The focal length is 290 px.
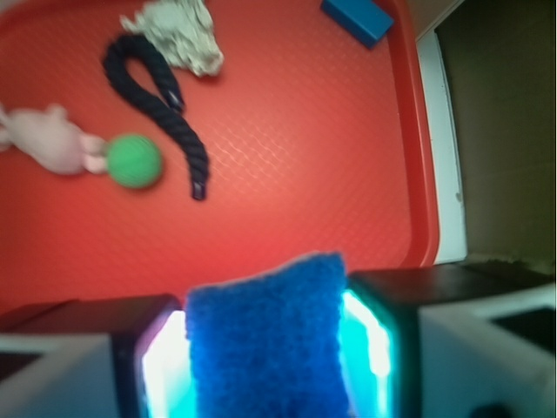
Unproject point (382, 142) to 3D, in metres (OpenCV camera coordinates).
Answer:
(0.106, -0.064, 0.256)

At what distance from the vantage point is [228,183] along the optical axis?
0.242m

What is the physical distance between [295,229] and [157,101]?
0.153m

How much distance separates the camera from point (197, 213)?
0.784 ft

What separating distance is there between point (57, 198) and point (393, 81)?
0.313 metres

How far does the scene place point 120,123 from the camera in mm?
234

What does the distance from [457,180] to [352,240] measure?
12.9cm

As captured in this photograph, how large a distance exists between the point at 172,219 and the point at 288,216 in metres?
0.097

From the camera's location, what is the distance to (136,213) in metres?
0.234

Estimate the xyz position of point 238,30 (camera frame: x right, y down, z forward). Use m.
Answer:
(-0.023, -0.161, 0.245)

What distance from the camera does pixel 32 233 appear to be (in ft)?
0.745

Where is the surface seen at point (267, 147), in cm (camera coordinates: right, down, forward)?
(0.3, -5.6, 24.7)

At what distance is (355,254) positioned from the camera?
0.819 feet

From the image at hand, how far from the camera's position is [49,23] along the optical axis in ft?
0.756

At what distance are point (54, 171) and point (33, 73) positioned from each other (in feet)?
0.314

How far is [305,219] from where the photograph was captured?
0.247m

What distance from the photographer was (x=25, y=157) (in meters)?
0.227

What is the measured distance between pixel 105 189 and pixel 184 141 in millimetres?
77
